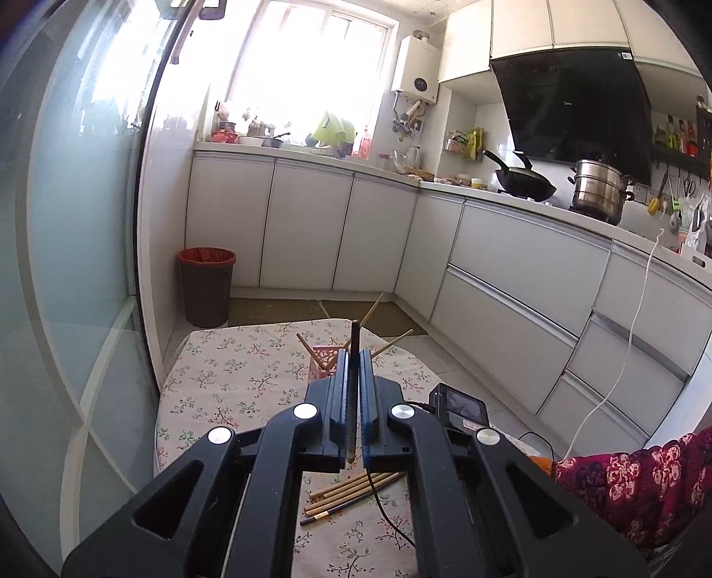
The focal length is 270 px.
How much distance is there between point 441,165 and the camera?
1704mm

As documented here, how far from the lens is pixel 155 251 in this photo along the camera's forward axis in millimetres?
704

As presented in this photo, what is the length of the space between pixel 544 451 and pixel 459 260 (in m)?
0.89

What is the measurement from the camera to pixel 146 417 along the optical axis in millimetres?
332

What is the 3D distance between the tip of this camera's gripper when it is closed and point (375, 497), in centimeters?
32.1

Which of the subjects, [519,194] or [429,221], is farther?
[429,221]

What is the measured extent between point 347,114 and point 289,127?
17.56 inches

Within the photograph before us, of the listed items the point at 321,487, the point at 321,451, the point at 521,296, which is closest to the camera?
the point at 321,451

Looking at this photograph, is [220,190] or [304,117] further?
[304,117]

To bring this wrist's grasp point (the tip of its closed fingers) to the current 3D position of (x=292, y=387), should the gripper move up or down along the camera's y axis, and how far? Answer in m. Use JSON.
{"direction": "down", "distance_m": 0.158}

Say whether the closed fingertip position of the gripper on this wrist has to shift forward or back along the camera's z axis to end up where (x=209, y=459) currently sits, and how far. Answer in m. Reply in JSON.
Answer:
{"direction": "back", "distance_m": 0.081}

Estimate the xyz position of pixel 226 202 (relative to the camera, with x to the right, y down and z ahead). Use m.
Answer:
(-0.601, -0.411, 1.126)

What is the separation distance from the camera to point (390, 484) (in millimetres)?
341

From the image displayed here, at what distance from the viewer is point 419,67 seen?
4.814ft

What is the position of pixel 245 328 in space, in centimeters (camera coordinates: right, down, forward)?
(-28.2, 9.5, 65.4)

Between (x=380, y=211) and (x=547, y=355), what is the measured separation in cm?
108.2

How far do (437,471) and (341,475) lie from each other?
1.250ft

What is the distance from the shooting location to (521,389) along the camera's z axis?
2.782 ft

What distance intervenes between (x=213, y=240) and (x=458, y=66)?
182.1 cm

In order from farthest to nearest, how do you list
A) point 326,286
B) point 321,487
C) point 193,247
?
1. point 326,286
2. point 193,247
3. point 321,487

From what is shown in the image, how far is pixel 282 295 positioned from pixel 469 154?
1.54 meters

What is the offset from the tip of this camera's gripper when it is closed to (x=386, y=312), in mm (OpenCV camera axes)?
(175, 91, 1457)

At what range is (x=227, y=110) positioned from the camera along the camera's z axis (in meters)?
1.32

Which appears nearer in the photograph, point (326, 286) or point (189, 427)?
point (189, 427)

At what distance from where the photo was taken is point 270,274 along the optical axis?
1.36 m

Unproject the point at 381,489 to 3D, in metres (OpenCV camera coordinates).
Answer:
(0.038, 0.296, 0.329)

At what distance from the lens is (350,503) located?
29.7 centimetres
